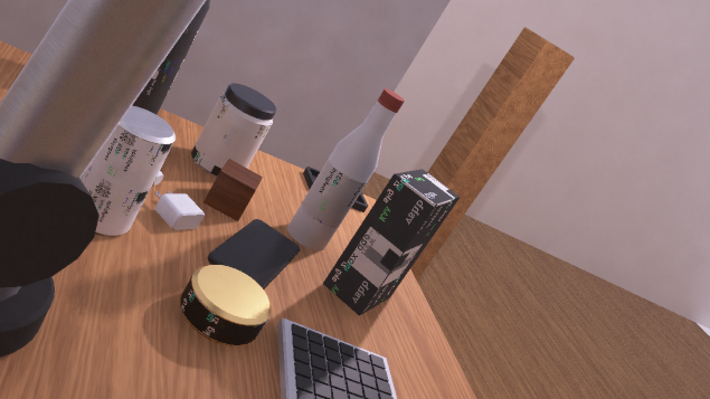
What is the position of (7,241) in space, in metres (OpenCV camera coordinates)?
(-0.225, 0.028, 0.427)

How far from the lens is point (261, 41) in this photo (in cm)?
120.1

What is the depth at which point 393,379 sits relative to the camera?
0.735m

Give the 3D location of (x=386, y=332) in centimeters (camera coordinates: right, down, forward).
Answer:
(3.8, 16.1, 81.3)

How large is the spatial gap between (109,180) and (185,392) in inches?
8.64

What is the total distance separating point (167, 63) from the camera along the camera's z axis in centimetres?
90.8

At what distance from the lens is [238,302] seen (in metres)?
0.635

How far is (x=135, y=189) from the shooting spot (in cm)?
64.9

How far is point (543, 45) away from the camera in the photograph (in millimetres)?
2395

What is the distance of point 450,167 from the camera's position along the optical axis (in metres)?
2.641

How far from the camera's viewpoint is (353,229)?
40.33 inches

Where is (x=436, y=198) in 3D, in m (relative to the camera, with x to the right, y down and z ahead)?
(0.095, -0.001, 0.777)

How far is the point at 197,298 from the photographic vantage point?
615 mm
